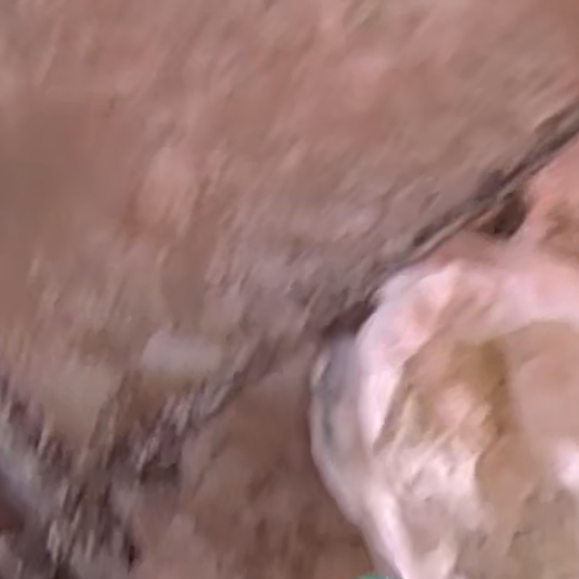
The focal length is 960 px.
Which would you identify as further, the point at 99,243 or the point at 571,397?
the point at 99,243

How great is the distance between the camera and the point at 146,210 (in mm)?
1169

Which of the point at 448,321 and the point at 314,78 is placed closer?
the point at 448,321

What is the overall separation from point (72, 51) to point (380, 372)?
638mm

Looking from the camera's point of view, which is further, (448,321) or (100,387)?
(100,387)

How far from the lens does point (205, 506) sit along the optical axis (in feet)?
3.72

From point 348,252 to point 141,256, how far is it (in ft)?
0.83

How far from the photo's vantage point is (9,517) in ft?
3.26

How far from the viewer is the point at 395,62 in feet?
3.76

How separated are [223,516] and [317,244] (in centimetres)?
34.5

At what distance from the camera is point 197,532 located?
3.716ft

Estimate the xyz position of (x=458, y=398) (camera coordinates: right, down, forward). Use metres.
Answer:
(0.161, 0.104, 0.907)

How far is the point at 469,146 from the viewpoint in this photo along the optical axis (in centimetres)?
114.9

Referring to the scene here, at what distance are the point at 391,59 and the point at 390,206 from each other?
17.3 cm

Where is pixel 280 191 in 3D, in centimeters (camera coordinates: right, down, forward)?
(-1.1, -11.9, 116.6)

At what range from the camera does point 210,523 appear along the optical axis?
1.13 meters

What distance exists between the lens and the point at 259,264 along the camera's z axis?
3.791ft

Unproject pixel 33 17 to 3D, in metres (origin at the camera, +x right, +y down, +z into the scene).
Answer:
(-0.318, -0.337, 1.201)

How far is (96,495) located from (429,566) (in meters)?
0.40

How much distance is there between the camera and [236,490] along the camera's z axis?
3.720 ft

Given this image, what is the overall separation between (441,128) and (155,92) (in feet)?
1.15
